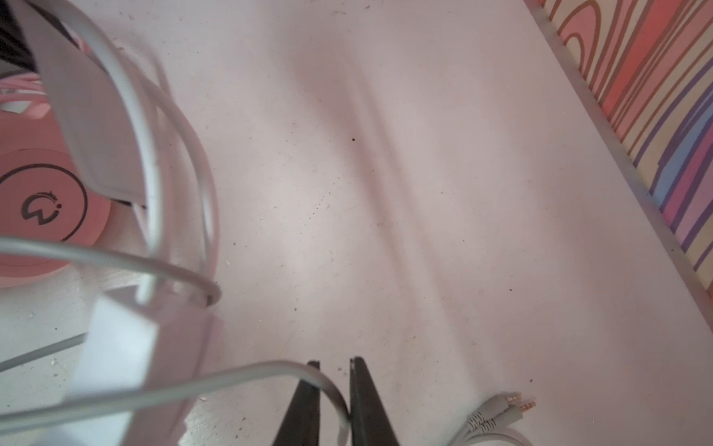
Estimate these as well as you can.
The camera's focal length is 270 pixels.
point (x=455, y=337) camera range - 225mm.
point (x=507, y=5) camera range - 298mm.
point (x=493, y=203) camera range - 251mm.
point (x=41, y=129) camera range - 150mm.
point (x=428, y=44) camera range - 277mm.
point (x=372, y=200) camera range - 239mm.
